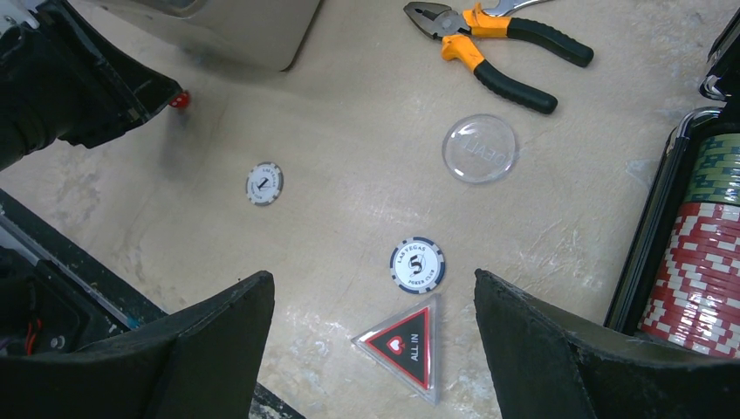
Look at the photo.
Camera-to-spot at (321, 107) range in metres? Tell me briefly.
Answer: That's 0.328 metres.
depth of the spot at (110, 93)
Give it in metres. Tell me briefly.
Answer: I'd estimate 0.292 metres.
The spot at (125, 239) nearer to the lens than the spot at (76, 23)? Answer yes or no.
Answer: no
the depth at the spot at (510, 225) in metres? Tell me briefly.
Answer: 0.250 metres from the camera.
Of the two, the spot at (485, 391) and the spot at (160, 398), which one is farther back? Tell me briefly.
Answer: The spot at (485, 391), I'd say.
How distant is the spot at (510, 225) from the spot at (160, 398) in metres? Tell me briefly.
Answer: Approximately 0.223 metres.
